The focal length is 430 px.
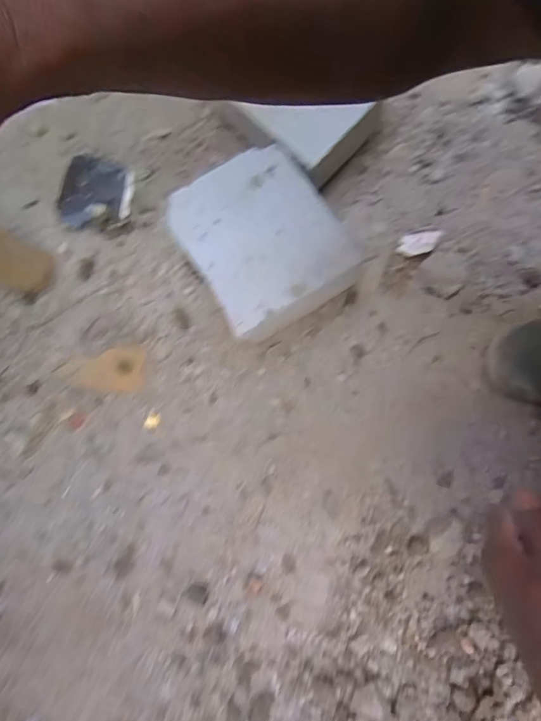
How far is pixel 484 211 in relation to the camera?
56.1cm

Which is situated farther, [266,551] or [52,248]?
[52,248]

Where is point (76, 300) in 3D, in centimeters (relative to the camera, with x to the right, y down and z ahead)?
(-25.1, -7.8, 55.3)

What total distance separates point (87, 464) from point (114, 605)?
0.522ft

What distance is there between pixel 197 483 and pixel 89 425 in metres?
0.150

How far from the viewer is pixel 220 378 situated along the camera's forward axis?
0.524 metres

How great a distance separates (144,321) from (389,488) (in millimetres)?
366

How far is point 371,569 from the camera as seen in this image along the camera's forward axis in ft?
1.598

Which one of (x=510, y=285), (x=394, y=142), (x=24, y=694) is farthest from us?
(x=394, y=142)

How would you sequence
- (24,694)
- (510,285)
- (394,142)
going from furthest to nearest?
1. (394,142)
2. (510,285)
3. (24,694)

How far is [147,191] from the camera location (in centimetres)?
57.8

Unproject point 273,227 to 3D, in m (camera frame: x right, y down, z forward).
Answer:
(0.003, -0.152, 0.489)

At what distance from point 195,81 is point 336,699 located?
568mm

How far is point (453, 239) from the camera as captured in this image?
55.1cm

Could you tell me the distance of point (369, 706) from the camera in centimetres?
44.3

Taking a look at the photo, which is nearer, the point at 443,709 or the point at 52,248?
the point at 443,709

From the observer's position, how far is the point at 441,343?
52.9 cm

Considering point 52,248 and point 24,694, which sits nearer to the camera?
point 24,694

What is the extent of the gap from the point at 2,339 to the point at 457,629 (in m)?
0.639

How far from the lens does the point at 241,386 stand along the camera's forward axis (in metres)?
0.522

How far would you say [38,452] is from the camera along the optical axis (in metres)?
0.509

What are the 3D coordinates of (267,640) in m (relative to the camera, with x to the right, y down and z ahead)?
(-0.003, 0.312, 0.476)

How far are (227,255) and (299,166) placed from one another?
0.139 metres
